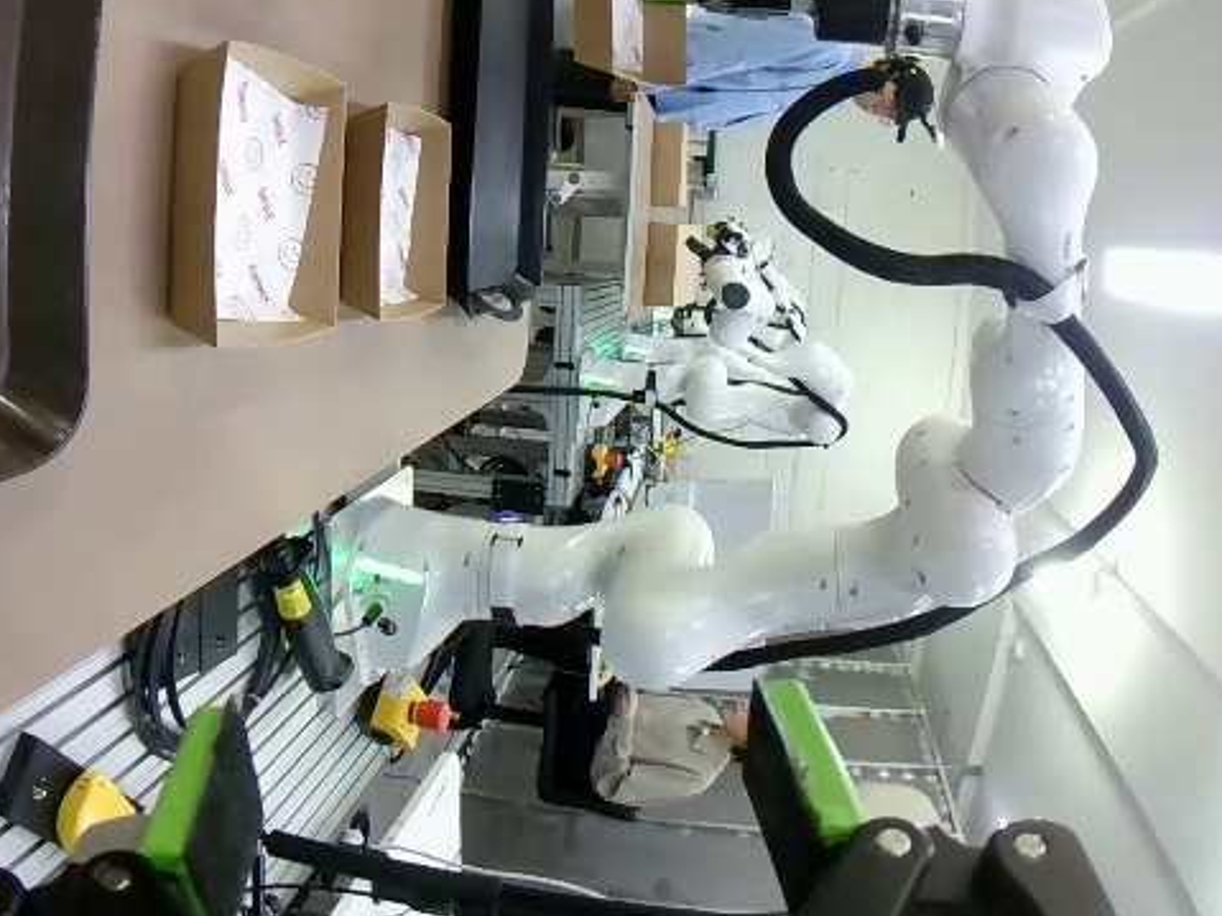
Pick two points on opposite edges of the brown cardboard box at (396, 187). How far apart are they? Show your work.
Actual size ≈ 15.6 cm
Opposite edges: (392, 320), (399, 106)
Apparent size = √((399 - 392)² + (320 - 106)²) = 214 px
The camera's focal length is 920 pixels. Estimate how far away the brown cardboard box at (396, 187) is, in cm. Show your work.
Distance = focal length × actual size / apparent size = 920 × 15.6 / 214 = 67.1 cm
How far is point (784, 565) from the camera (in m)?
0.90
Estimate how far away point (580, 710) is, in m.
3.22
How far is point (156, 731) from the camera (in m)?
0.64
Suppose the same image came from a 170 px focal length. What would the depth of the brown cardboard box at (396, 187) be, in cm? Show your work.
Distance = focal length × actual size / apparent size = 170 × 15.6 / 214 = 12.4 cm
